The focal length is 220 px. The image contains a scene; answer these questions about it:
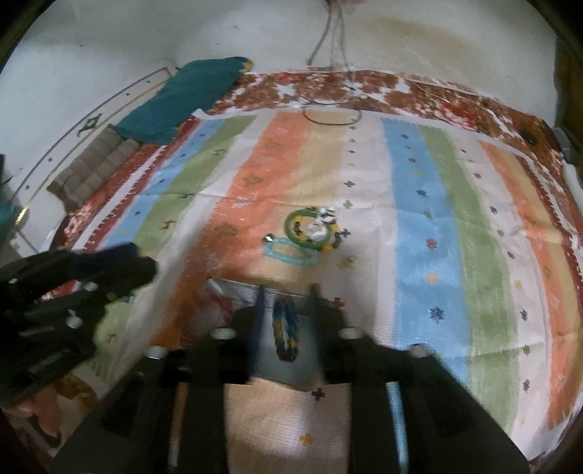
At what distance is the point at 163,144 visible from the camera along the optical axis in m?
0.64

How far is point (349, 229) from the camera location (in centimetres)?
33.8

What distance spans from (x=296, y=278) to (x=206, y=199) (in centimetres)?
24.6

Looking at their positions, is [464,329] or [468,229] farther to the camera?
[468,229]

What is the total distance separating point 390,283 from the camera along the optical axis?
275 mm

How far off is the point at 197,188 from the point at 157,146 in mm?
399

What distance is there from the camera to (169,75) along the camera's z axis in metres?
0.86

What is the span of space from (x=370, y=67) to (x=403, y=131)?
48.1 centimetres

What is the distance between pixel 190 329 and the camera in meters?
0.26

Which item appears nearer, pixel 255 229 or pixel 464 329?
pixel 464 329

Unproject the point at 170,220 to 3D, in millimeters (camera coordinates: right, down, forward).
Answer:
(-239, -38, 401)

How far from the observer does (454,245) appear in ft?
0.96

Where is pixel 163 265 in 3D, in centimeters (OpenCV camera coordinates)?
(-21.5, 4.5, 33.3)

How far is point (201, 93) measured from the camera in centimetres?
71.5

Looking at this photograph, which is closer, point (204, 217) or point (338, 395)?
point (338, 395)

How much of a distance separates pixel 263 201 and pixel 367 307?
251mm

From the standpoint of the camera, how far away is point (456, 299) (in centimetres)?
24.2
